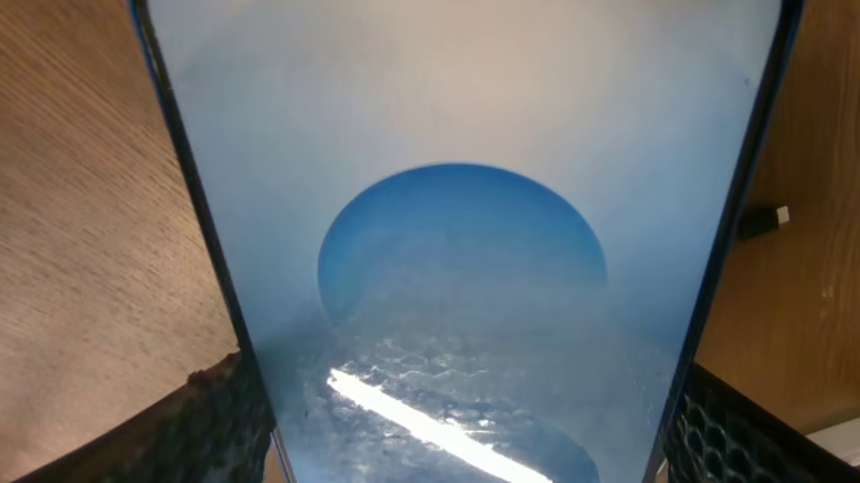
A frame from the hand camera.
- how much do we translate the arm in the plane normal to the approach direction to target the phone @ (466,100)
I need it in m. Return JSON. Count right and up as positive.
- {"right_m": 0.000, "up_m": 0.057}
